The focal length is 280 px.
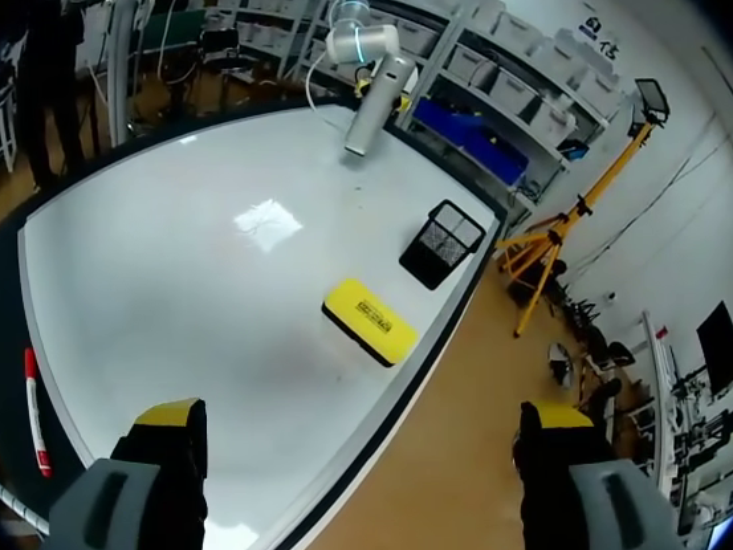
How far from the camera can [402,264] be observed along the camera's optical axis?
0.416 m

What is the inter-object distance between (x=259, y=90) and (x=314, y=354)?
248.5 centimetres

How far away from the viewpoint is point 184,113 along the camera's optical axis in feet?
4.645

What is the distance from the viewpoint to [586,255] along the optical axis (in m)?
1.916

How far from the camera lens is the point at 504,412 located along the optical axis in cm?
124.5

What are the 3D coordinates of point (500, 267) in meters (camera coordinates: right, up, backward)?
(1.054, 0.069, -2.025)

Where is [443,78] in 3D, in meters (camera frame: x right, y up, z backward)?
(0.568, 1.453, -1.637)

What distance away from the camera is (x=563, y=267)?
1.732 meters

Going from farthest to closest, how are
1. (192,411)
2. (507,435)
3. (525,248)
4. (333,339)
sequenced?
1. (525,248)
2. (507,435)
3. (333,339)
4. (192,411)

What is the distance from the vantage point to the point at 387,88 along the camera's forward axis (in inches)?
13.78

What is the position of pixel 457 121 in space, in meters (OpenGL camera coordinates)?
(0.610, 1.031, -1.596)

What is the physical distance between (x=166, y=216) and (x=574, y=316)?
9.278ft

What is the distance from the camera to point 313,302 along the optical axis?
32.3 centimetres

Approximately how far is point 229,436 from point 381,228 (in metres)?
0.364

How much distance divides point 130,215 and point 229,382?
282mm

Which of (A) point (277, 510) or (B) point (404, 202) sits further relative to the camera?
(B) point (404, 202)

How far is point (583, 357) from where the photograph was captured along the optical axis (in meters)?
1.800

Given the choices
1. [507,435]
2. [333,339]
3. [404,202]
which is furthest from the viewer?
[507,435]

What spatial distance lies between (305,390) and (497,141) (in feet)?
6.632

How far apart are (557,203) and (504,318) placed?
1.108 meters

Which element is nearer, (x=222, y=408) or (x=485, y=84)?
(x=222, y=408)

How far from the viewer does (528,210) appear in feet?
6.335
